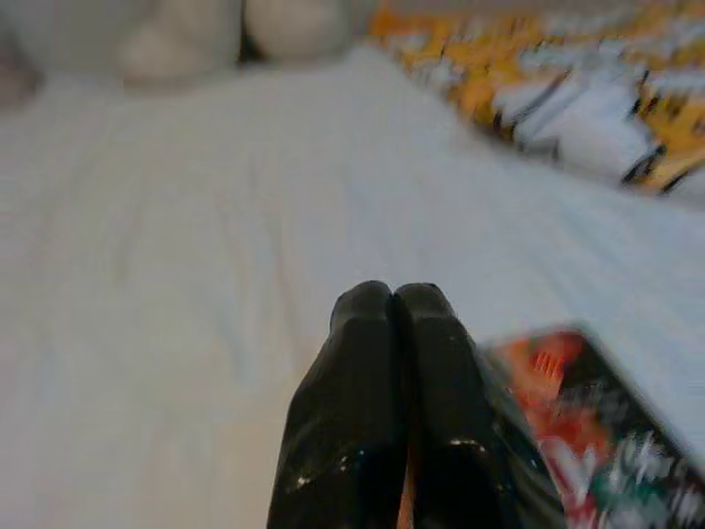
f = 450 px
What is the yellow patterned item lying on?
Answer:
on the white cloth
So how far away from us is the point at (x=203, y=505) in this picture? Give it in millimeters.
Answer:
Around 198 mm.
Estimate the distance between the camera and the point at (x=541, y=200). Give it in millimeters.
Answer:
The camera is 386 mm from the point at (x=541, y=200).
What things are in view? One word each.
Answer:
gripper, book, cloth, fabric
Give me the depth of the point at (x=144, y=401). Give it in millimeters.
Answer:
Its depth is about 249 mm.
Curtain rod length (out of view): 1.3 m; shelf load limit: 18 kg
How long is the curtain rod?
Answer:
The curtain rod is 1.3 m long.
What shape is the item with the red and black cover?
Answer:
It looks rectangular and flat.
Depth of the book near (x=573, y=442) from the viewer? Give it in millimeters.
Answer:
Depth: 194 mm.
